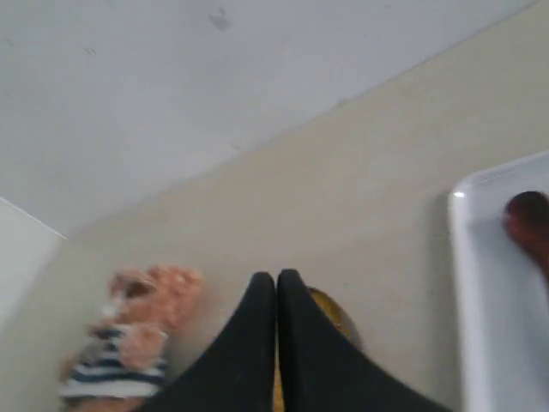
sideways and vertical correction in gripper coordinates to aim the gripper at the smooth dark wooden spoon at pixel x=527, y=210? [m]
0.227m right / 0.078m down

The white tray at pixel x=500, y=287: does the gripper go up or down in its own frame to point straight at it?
down

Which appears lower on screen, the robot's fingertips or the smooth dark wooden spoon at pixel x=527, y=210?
the robot's fingertips

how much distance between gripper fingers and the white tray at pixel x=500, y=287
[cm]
31.3cm

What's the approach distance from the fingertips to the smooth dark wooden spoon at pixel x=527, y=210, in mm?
240mm

